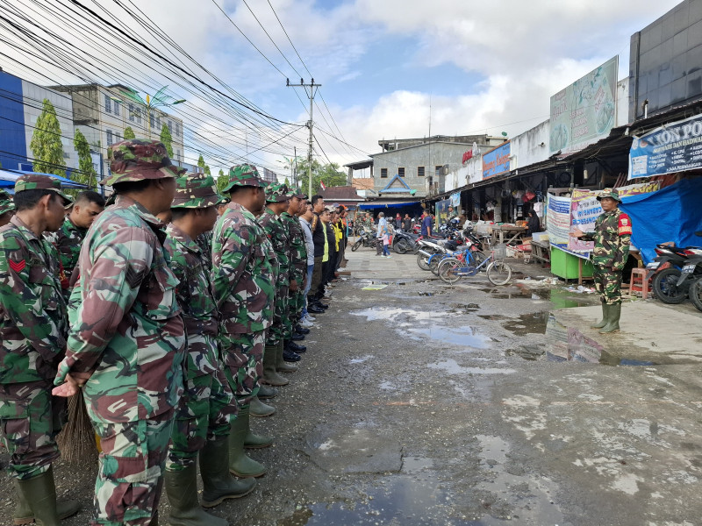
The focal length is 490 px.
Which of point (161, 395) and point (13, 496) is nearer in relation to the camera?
point (161, 395)

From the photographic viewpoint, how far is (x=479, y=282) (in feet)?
40.6

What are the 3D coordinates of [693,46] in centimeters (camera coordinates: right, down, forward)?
(597, -379, 855)

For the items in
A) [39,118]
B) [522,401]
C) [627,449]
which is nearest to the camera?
[627,449]

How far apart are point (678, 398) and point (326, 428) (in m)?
3.13

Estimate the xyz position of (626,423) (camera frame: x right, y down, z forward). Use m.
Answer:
(2.17, 1.27, 3.87)

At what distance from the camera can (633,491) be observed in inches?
115

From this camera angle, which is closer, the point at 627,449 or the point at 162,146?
the point at 162,146

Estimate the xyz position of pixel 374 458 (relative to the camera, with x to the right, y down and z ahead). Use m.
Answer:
(0.16, 1.36, 3.39)

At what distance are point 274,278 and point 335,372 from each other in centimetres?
210

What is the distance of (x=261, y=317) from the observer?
314cm

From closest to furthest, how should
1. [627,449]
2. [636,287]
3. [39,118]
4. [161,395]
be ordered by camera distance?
[161,395] < [627,449] < [636,287] < [39,118]

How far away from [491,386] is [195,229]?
134 inches

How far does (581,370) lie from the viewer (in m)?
5.19

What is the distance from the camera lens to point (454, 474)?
3.18m

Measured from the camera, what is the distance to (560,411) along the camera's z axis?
4117mm

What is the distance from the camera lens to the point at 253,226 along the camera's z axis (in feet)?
10.3

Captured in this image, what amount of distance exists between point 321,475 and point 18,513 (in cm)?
171

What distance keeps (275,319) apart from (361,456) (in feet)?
6.16

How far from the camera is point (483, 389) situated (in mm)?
4711

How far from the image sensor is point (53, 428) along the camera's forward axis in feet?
8.54

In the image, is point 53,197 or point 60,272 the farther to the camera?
point 60,272

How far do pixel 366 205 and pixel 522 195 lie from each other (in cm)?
2066
